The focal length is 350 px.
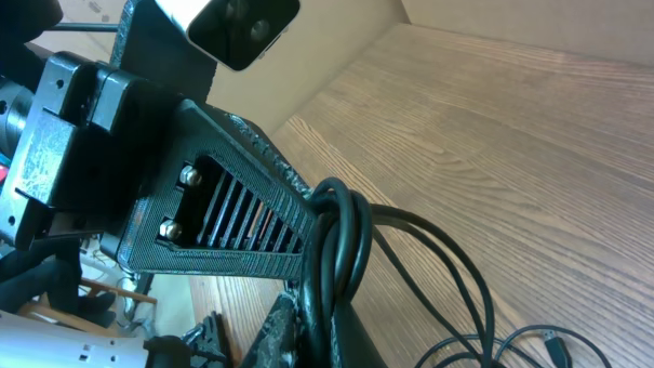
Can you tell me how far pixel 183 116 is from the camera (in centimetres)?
11.8

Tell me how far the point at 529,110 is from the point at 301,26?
0.578 m

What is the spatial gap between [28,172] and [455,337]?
1.398 feet

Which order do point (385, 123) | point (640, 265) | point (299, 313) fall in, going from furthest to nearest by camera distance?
point (385, 123), point (640, 265), point (299, 313)

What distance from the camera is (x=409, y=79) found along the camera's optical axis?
77.2 centimetres

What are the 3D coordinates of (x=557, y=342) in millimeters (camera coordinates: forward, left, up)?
(351, -232, -159)

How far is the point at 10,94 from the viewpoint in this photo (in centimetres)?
13.9

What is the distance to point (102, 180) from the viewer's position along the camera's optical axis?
11.3 centimetres

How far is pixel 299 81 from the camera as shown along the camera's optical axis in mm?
942

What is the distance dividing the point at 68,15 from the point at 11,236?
0.783 m

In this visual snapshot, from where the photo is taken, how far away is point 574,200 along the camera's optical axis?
1.406ft

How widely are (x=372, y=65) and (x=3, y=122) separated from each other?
0.844 m

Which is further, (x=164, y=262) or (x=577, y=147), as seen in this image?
(x=577, y=147)

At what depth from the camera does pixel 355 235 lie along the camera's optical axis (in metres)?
0.099

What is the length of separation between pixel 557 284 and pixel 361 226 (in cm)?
38.7

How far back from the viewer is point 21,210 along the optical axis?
0.342ft

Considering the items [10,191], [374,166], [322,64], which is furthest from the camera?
[322,64]

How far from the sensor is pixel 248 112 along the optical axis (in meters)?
0.921

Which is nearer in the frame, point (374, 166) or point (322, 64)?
point (374, 166)

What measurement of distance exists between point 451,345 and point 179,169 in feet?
1.295

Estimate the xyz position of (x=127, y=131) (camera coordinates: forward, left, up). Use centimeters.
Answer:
(11.0, 6.3, 1.7)

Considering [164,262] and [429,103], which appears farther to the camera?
[429,103]

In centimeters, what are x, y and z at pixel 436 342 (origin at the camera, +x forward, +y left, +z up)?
(41.5, -12.9, -18.8)
